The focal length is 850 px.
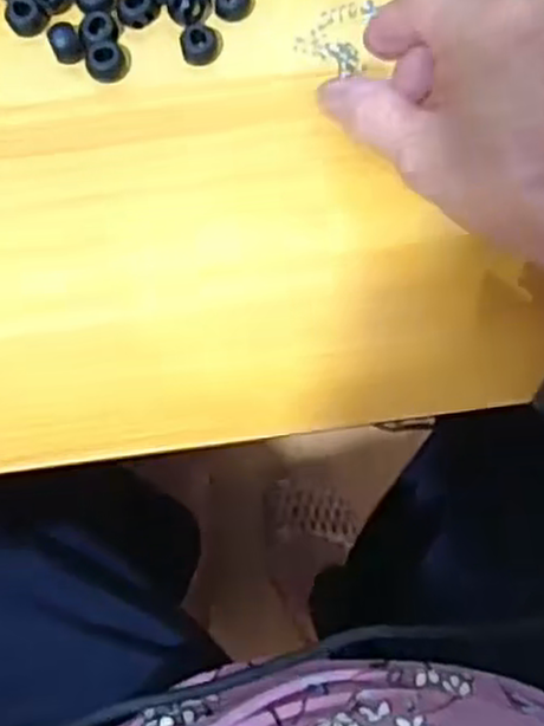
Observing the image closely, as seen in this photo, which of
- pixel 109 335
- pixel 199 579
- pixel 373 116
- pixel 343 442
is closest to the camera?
pixel 373 116

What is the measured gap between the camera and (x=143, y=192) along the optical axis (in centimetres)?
38.4

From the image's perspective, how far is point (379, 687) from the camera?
389 mm

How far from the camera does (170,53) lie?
0.376 m

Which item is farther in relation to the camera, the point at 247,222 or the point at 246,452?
the point at 246,452

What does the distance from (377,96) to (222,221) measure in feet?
0.304

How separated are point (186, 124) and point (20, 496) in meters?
0.201

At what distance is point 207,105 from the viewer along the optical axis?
38.3cm

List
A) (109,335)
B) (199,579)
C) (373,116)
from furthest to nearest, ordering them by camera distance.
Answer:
(199,579) → (109,335) → (373,116)

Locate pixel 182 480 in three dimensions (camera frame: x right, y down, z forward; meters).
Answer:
(-0.085, 0.109, 0.795)

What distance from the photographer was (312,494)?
2.671 ft

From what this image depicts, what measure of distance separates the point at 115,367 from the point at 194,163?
101 mm

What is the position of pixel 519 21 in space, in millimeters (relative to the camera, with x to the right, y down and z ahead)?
(83, -115, 288)

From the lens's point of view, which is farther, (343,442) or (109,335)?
(343,442)

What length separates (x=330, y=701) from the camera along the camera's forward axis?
0.382 metres

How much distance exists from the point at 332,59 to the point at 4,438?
22.2 cm

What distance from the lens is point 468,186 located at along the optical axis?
1.013ft

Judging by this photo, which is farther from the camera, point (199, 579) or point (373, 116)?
point (199, 579)

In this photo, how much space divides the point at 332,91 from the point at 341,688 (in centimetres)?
25.7

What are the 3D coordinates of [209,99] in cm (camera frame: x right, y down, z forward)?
(-2.9, -12.1, 38.2)

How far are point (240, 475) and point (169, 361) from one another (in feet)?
1.470

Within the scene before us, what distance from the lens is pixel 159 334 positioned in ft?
1.258

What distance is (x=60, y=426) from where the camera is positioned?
36.3 centimetres
